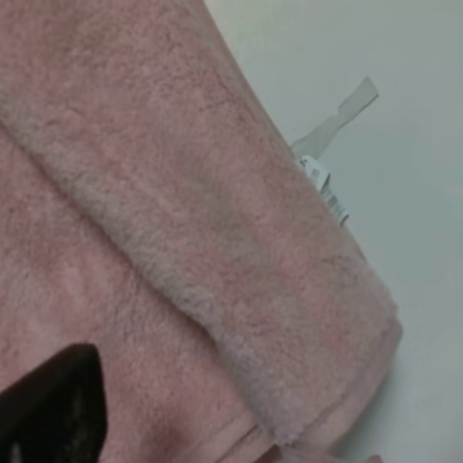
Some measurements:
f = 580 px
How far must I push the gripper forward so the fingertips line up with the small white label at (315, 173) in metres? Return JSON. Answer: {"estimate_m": 0.098}
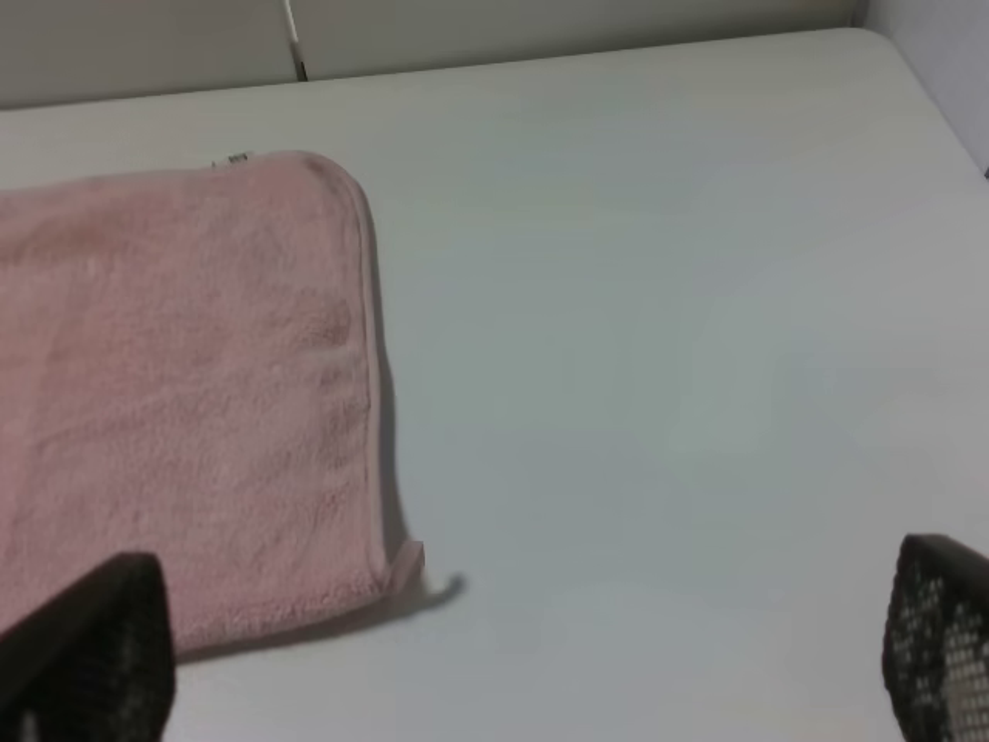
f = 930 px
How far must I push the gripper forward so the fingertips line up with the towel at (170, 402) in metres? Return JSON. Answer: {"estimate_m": 0.315}
